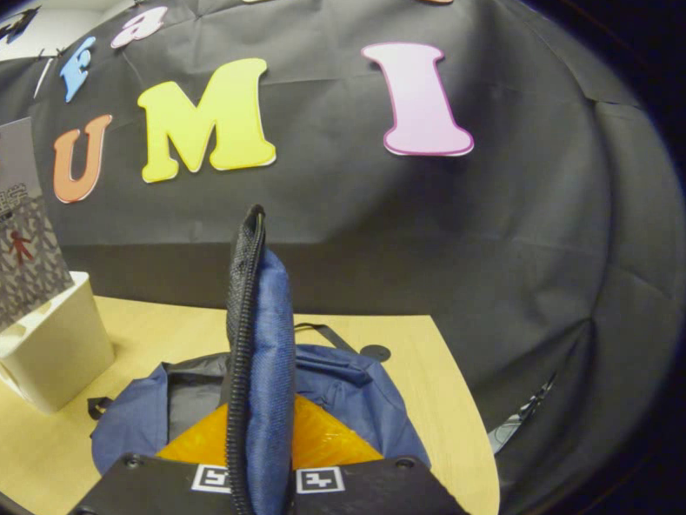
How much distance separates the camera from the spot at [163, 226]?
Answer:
Approx. 59.2 centimetres
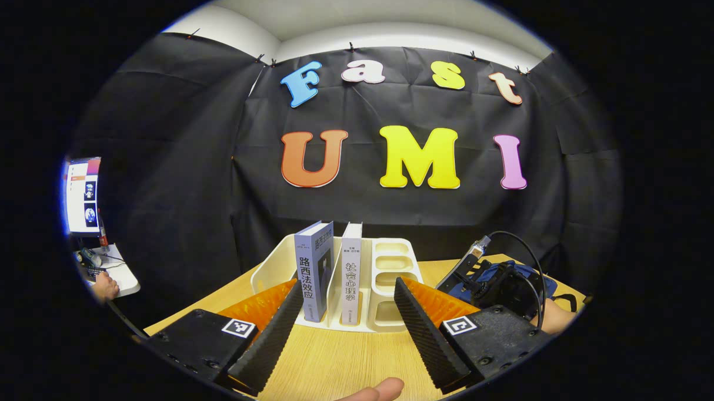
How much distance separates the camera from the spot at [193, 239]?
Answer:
Approx. 56.6 centimetres
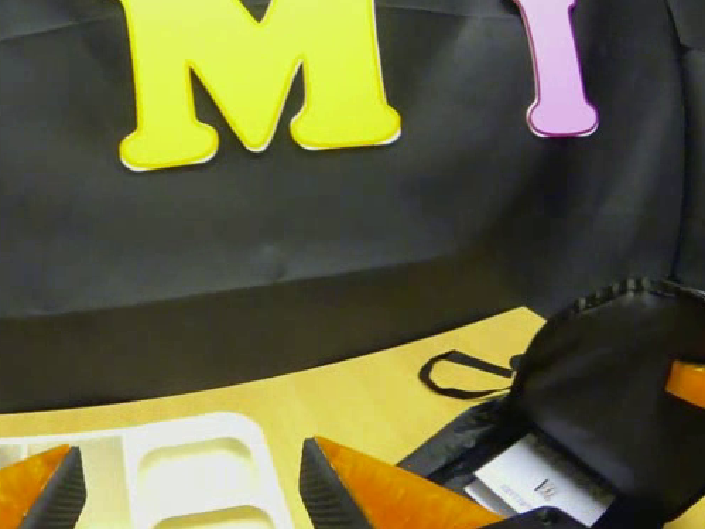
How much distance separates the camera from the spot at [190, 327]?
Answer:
Approx. 52.4 centimetres
